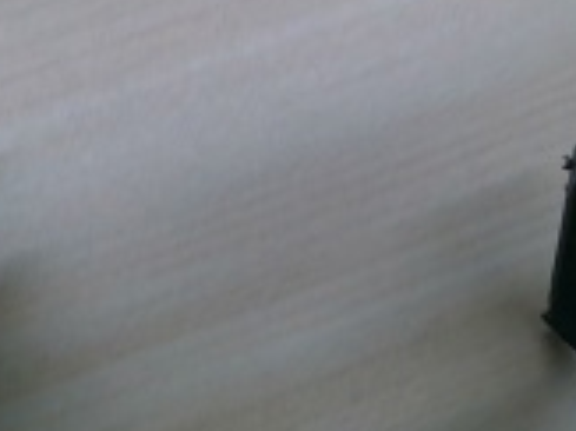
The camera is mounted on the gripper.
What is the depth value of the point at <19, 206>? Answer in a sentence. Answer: From the viewpoint of this photo, the point at <19, 206> is 4.4 in away.
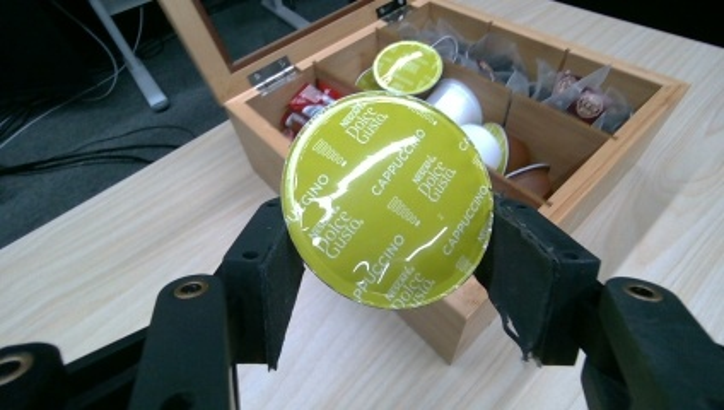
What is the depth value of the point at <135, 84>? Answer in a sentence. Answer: From the viewpoint of this photo, the point at <135, 84> is 63.7 in away.
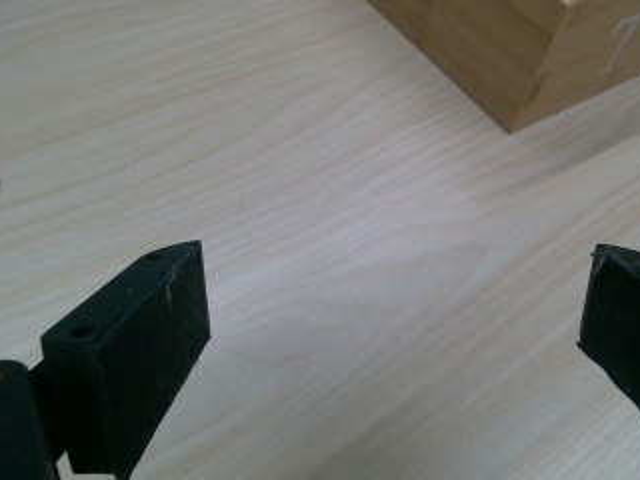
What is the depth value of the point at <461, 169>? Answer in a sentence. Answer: From the viewpoint of this photo, the point at <461, 169> is 8.7 in away.
